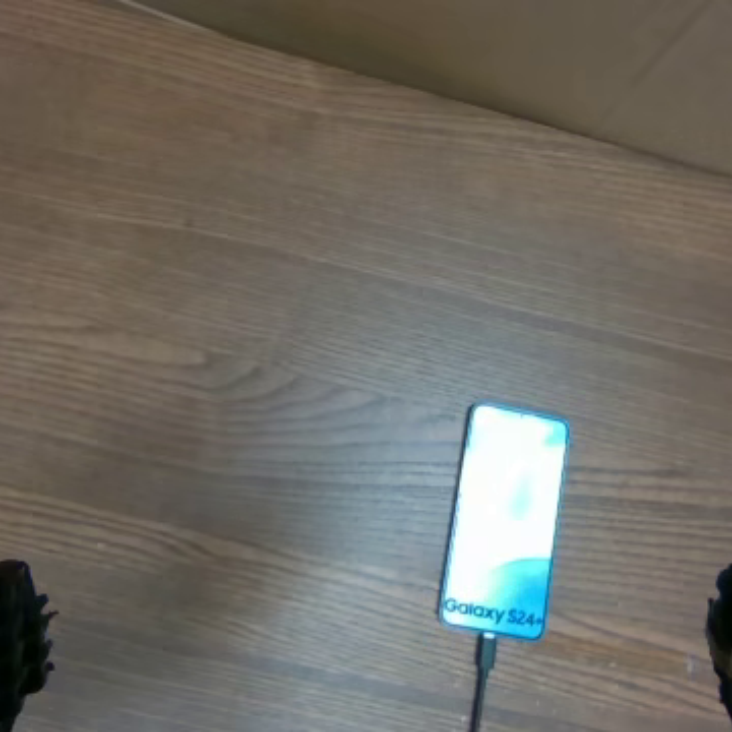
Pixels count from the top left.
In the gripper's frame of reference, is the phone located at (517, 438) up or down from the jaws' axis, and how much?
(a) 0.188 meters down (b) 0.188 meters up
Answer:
a
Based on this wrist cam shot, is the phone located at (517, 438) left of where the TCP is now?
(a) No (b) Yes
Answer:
a
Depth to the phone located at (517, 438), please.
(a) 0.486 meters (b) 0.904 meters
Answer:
a
